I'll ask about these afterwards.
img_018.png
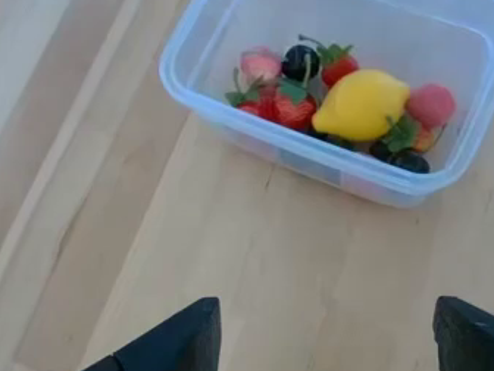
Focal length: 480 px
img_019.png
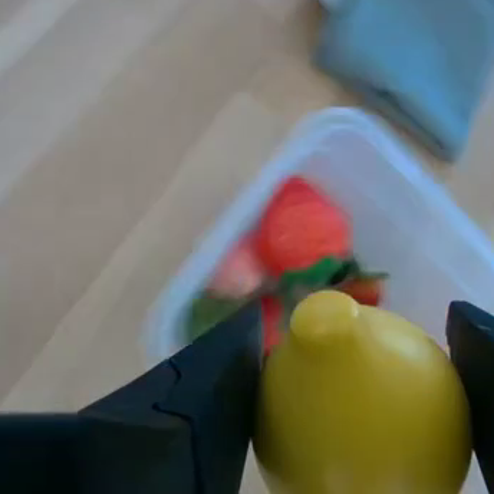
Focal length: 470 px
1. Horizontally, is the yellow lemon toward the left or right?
right
